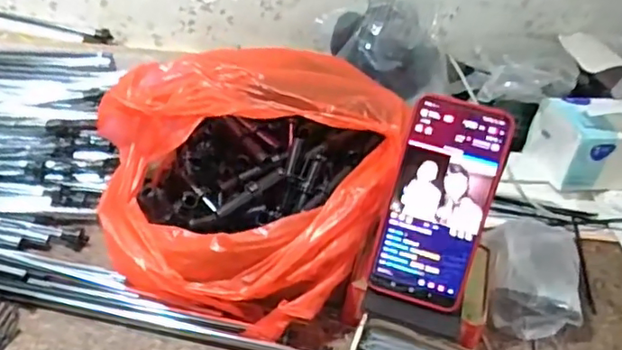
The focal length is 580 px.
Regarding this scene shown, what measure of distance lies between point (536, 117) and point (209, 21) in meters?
0.436

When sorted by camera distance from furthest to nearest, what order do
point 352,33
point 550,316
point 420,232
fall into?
point 352,33
point 550,316
point 420,232

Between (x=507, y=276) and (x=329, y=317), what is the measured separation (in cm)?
17.1

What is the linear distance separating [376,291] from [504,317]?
0.146 m

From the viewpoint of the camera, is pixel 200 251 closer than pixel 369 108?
Yes

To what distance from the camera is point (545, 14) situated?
80.4cm

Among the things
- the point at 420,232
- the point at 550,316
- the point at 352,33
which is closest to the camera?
the point at 420,232

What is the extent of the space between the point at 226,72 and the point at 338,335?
265 mm

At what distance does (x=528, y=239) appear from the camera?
1.861ft

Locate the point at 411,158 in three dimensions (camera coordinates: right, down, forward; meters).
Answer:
(0.079, -0.013, 0.457)

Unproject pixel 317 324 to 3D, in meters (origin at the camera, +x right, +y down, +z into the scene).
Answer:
(0.006, 0.134, 0.518)

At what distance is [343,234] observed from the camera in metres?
0.473

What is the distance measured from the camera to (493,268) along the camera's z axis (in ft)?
1.821

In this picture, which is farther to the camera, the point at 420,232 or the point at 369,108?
the point at 369,108

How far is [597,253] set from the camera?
657 millimetres

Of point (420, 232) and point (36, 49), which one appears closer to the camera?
point (420, 232)

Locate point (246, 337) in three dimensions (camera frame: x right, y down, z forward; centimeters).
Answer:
(-5.3, 13.5, 48.0)

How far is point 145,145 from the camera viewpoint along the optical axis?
0.535m

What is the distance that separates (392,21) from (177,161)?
11.98 inches

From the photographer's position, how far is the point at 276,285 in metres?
0.466

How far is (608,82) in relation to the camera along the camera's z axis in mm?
775

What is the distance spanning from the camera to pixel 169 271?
0.471m

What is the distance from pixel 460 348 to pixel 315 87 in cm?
26.8
